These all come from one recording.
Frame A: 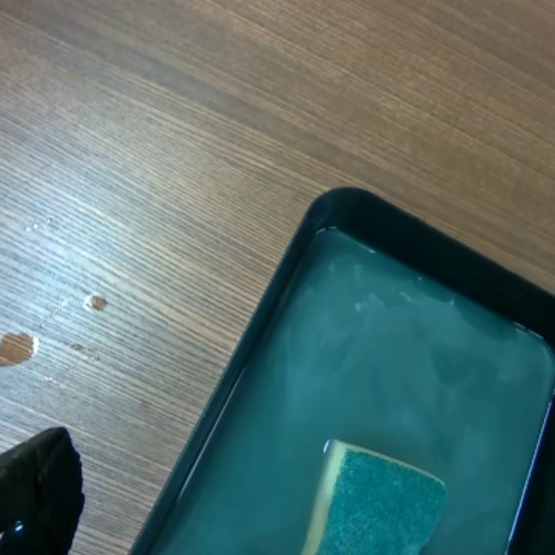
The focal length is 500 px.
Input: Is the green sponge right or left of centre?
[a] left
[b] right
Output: b
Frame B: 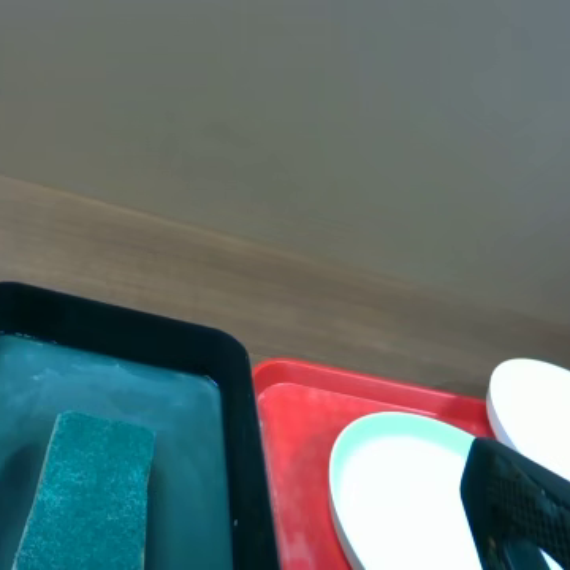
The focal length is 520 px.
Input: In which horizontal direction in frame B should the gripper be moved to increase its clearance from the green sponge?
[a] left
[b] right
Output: b
